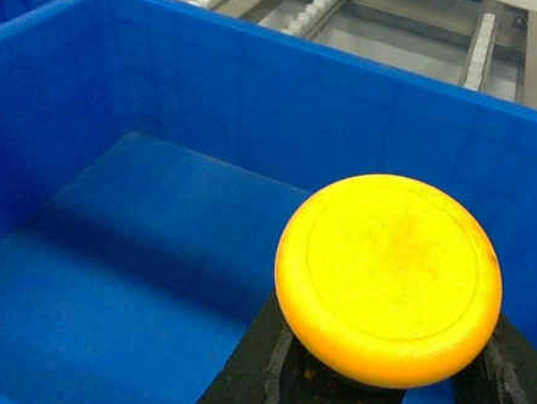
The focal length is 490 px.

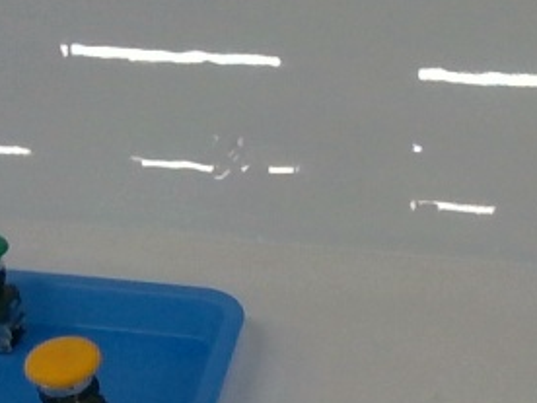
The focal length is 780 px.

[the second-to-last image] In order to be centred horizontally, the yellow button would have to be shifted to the left.
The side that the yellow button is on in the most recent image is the left.
